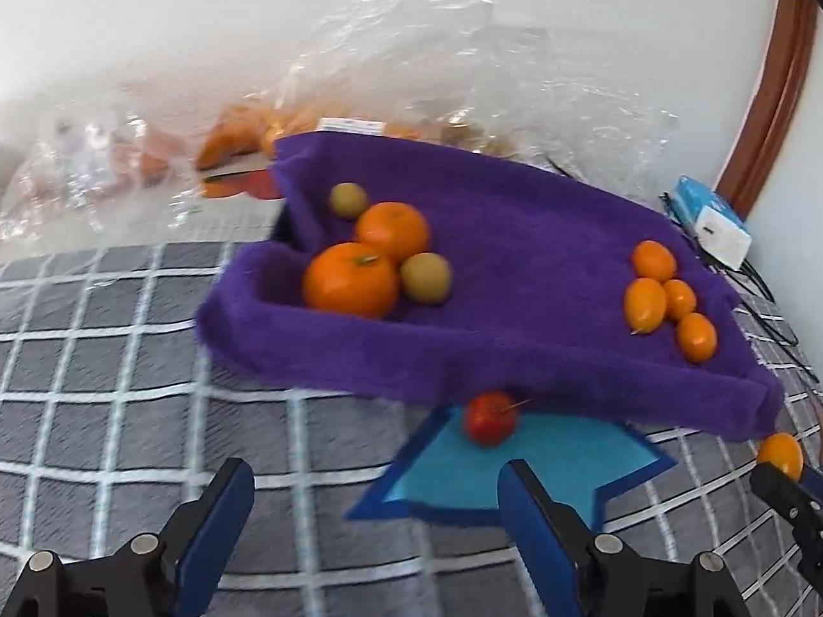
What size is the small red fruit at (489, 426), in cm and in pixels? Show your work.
Actual size: about 2.3 cm
Edges: (489, 392), (489, 446)
Size in the image = 446 - 392 = 54 px
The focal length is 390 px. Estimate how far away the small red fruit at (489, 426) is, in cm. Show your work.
Depth = focal length * actual size / size in the image = 390 * 2.3 / 54 = 16.6 cm
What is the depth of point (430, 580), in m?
0.124
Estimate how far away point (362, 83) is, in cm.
29.7
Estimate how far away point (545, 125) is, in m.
0.322
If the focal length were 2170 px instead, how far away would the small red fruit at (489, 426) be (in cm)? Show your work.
Depth = focal length * actual size / size in the image = 2170 * 2.3 / 54 = 92.4 cm
